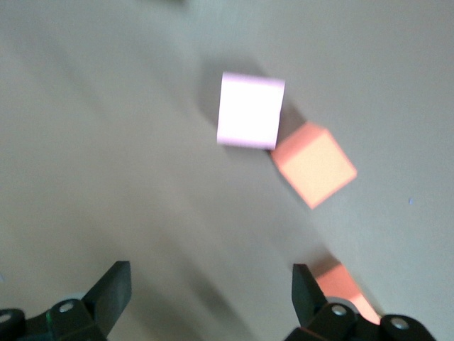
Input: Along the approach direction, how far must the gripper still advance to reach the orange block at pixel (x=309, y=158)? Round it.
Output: 12 cm
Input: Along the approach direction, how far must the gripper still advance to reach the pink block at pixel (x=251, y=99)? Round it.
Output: 11 cm
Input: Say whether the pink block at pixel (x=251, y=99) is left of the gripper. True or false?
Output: false
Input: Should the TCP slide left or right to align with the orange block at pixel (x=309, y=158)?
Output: right
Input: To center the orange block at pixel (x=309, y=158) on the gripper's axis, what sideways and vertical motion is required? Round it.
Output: right: 9 cm; up: 7 cm
